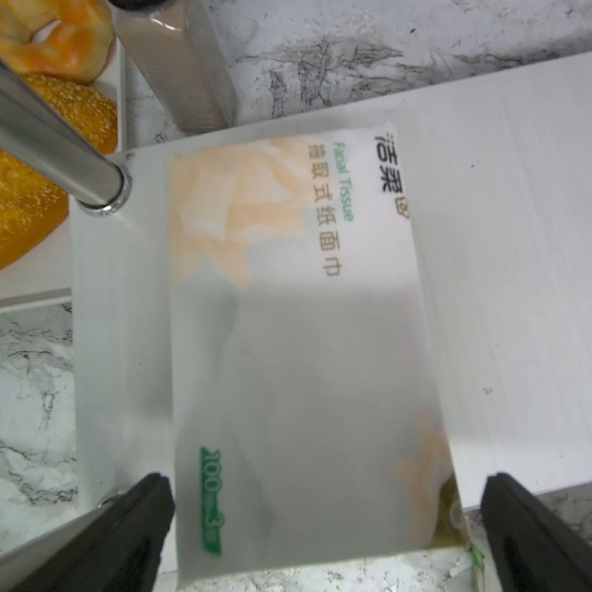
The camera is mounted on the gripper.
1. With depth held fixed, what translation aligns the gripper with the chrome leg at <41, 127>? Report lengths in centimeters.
10.4cm to the left, 8.6cm up
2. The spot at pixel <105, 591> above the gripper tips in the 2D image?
No
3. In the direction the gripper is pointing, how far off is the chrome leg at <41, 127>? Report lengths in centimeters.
Approx. 7.6cm
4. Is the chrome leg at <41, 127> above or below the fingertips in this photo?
Above
